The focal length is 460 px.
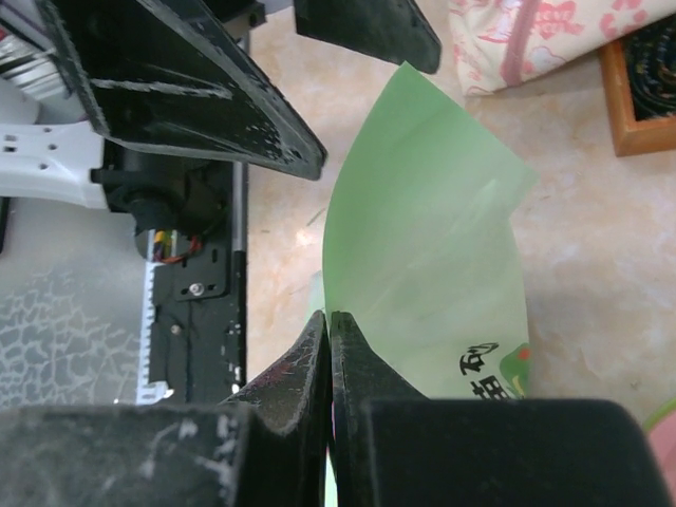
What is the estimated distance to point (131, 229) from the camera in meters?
0.566

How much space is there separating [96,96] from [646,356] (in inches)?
15.20

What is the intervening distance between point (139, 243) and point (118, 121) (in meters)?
0.426

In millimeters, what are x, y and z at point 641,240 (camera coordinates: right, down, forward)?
(243, -10, 359)

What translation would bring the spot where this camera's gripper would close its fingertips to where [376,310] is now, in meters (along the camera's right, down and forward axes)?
(0.014, -0.003, 0.001)

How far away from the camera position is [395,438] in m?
0.034

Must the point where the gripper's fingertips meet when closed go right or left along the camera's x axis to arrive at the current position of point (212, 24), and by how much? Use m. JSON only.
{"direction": "left", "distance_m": 0.034}

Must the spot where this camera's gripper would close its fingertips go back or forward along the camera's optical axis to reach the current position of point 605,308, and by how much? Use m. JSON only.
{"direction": "forward", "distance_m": 0.207}

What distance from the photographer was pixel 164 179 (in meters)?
0.406

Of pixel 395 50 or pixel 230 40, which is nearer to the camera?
pixel 230 40

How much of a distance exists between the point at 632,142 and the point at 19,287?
0.719 m

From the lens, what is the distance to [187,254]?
512 mm

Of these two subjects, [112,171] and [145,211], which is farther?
[145,211]

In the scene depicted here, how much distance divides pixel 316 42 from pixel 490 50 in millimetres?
227

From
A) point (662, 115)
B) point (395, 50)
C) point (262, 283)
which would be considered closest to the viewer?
point (395, 50)

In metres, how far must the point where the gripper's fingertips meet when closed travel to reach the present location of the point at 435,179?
0.057

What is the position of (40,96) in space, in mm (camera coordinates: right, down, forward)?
(-462, -243, 712)

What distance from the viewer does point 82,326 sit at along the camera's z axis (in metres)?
0.551

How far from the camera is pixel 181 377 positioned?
18.92 inches

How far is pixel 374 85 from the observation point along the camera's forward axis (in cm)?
49.5

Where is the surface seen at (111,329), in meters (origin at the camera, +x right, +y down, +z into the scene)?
(-0.264, 0.088, 0.534)

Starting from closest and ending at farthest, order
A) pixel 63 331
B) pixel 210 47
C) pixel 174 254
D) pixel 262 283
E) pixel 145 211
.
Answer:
pixel 210 47 → pixel 145 211 → pixel 262 283 → pixel 174 254 → pixel 63 331

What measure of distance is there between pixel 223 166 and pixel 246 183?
0.036 meters

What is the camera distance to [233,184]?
52.1 cm

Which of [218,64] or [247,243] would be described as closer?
[218,64]

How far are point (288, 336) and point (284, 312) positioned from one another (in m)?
0.025

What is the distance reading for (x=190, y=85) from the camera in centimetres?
14.5
